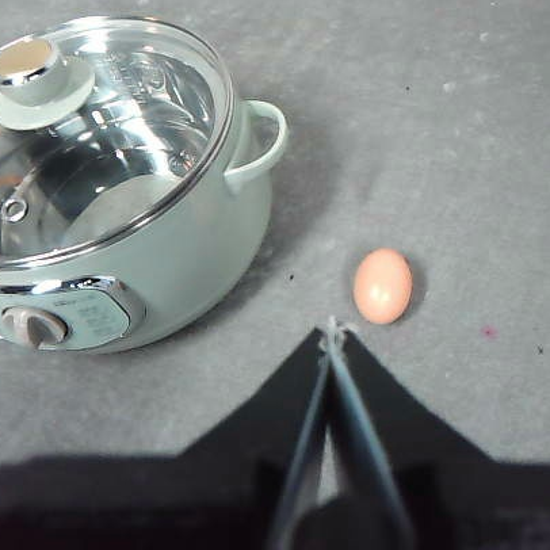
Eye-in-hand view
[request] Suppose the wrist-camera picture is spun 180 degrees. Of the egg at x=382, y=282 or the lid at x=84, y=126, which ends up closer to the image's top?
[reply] The egg
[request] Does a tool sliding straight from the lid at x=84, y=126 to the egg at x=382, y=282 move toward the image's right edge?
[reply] Yes
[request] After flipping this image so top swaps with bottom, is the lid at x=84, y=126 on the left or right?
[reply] Left
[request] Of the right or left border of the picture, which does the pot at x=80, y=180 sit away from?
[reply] Right
